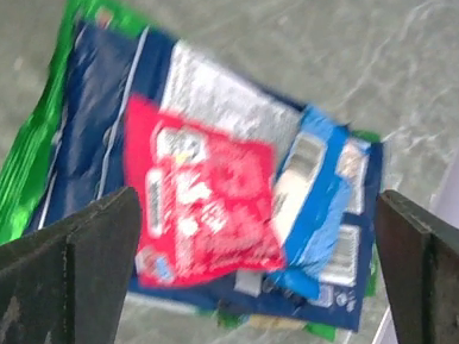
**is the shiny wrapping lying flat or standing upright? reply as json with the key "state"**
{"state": "lying flat"}

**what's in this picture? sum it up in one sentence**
a blurry view past two dark gripper fingers of shiny, colourful plastic packaging in red, blue and green lying on a grey surface.

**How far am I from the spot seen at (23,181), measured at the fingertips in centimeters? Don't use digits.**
eighteen centimetres

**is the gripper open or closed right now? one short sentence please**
the gripper is open.

